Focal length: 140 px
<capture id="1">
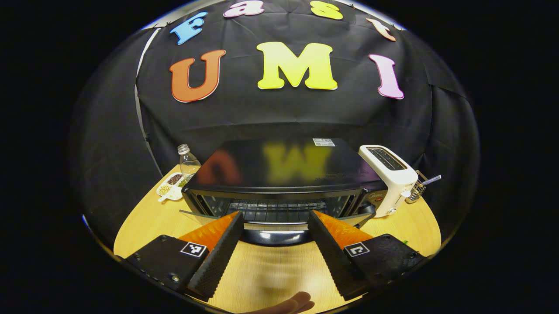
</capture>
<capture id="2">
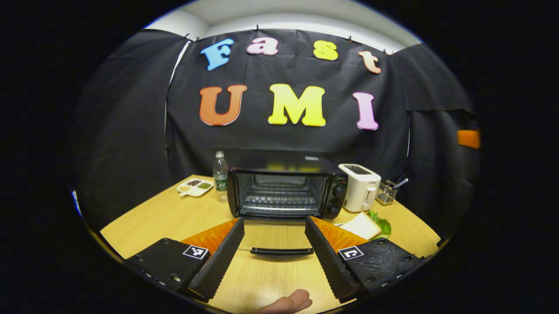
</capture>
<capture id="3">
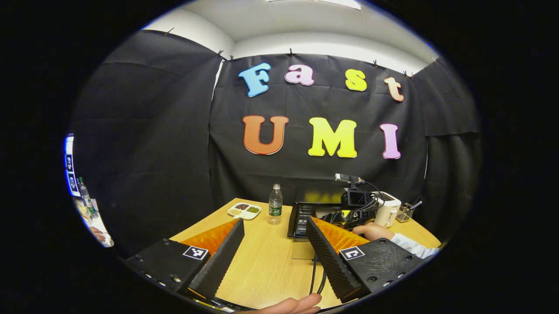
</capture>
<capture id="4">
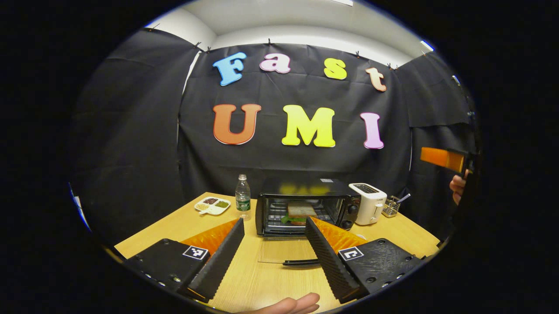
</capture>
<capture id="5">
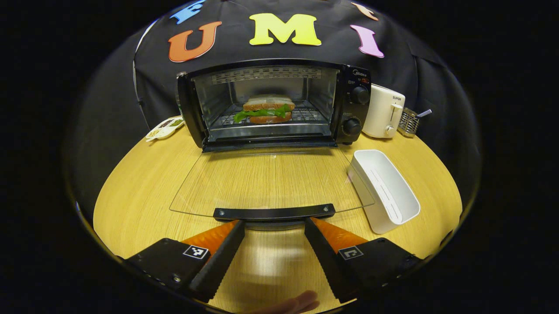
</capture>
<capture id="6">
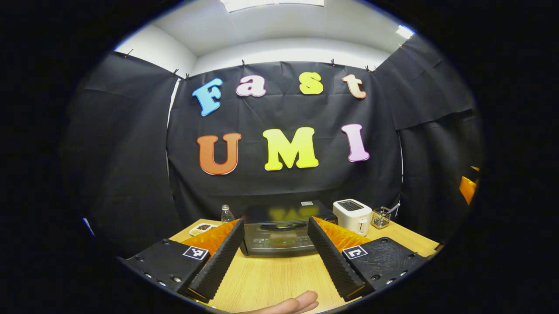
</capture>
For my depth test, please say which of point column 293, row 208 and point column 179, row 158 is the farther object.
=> Point column 179, row 158
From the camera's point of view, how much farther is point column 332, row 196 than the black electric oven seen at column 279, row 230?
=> 0.41m
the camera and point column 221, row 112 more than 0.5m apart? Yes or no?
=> Yes
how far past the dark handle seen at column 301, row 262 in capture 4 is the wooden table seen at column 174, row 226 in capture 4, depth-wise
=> 0.07m
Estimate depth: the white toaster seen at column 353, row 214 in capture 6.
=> 0.42m
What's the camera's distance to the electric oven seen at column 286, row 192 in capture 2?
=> 0.52m
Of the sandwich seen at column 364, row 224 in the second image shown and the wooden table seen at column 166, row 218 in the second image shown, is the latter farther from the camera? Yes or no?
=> Yes
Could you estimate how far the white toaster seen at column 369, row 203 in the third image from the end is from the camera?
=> 0.42m
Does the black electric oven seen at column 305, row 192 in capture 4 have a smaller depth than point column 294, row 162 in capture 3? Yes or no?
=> Yes
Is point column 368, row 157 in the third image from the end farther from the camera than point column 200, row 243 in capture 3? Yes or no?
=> Yes
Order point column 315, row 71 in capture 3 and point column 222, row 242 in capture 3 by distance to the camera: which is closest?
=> Point column 222, row 242 in capture 3
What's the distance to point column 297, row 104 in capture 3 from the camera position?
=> 0.89m
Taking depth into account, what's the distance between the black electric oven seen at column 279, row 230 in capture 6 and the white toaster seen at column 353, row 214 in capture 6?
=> 0.27m
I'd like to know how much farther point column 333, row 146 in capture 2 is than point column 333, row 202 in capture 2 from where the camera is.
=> 0.40m
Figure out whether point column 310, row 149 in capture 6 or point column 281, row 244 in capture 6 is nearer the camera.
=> Point column 281, row 244 in capture 6
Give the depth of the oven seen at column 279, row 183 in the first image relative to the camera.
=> 0.19m
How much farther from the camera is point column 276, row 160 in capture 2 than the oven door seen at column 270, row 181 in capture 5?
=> 0.27m
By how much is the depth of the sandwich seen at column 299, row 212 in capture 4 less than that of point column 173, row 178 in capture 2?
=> 0.32m
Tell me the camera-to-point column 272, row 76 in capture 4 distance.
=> 0.81m
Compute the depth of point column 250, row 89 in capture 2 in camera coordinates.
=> 0.73m
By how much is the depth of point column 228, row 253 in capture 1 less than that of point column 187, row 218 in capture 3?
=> 0.64m
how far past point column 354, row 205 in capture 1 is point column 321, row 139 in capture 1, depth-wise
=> 0.14m
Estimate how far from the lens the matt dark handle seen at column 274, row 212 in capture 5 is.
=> 0.15m
